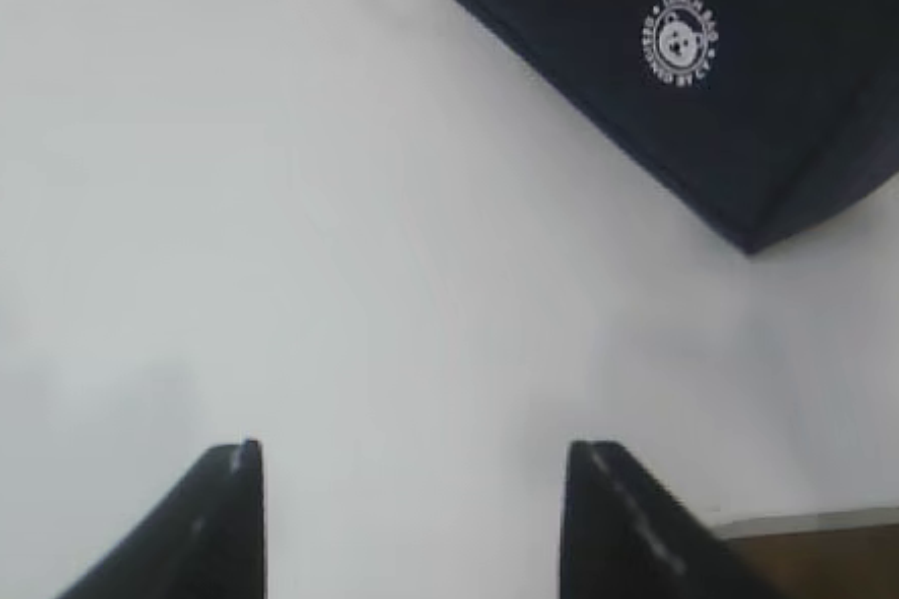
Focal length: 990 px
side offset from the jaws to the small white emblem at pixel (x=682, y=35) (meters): 0.092 right
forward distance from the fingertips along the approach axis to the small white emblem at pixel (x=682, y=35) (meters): 0.245
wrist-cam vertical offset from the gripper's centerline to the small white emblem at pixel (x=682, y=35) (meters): 0.023 up
